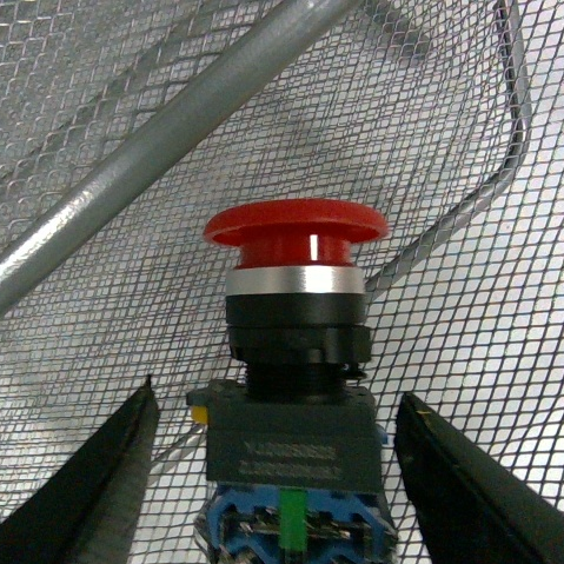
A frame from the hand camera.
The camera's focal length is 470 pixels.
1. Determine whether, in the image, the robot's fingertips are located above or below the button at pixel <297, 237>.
below
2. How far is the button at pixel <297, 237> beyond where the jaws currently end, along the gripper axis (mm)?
9 millimeters
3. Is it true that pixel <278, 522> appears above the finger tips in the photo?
no
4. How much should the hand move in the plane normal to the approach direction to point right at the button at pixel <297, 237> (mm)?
right by 5 millimeters and up by 32 millimeters
